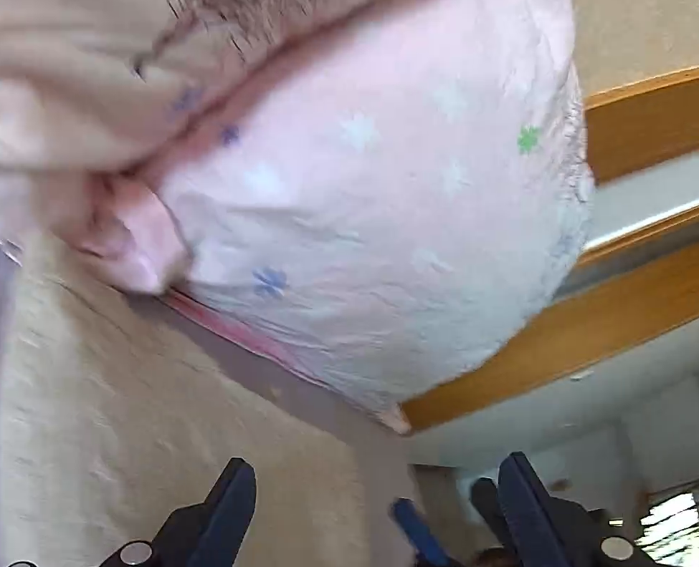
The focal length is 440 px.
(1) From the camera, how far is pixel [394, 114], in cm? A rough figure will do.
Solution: 23 centimeters
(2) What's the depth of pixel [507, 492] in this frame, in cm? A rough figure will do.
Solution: 10 centimeters
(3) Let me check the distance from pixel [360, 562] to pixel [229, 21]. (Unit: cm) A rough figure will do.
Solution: 40 centimeters
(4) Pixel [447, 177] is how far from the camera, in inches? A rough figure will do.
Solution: 10 inches
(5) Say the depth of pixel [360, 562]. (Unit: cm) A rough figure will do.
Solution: 33 centimeters
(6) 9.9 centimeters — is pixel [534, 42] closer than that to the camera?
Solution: No
